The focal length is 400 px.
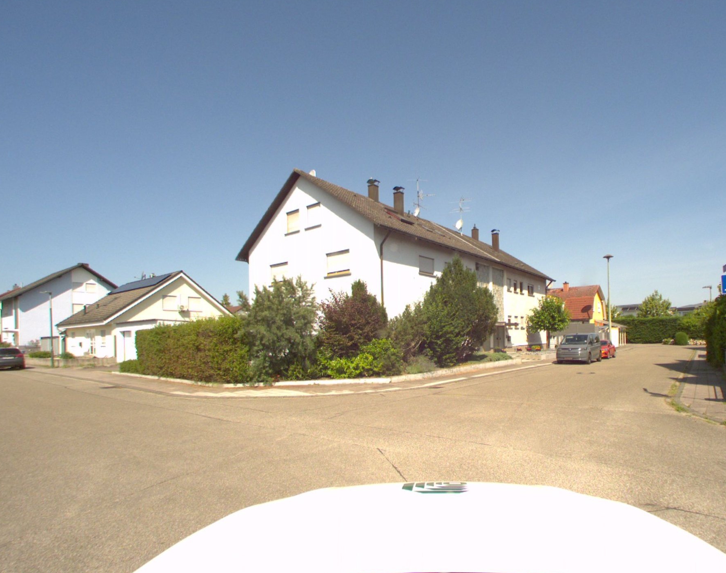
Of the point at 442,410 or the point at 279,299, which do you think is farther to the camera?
the point at 279,299

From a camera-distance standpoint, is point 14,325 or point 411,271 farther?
point 14,325

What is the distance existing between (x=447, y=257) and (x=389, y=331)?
30.4 ft

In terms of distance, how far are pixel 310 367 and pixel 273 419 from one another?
6018mm

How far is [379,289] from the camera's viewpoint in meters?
18.2

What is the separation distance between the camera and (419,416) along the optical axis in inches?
297

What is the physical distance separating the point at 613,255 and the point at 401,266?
3561 cm

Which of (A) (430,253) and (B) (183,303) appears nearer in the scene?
(A) (430,253)

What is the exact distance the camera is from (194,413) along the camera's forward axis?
9361mm

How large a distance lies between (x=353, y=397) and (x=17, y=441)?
6556 millimetres

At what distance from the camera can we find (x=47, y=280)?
54396 mm

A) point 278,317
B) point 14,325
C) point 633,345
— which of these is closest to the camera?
point 278,317

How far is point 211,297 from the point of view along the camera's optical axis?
1566 inches

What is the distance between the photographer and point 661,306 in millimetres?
63277

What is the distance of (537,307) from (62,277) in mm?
56609

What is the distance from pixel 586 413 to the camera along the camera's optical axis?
7.00 meters

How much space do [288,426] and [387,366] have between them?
7561 millimetres

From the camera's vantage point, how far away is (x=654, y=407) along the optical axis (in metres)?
7.30

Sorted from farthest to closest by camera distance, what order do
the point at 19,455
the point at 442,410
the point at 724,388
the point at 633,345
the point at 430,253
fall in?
the point at 633,345, the point at 430,253, the point at 724,388, the point at 442,410, the point at 19,455

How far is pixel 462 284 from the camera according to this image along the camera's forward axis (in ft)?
59.3

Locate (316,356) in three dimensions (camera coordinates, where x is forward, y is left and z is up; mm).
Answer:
(14442, 1552, -2485)

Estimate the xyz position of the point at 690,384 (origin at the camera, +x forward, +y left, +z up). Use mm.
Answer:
(10695, -10287, -2970)

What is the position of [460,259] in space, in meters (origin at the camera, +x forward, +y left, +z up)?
(23.82, -6.08, 1.63)
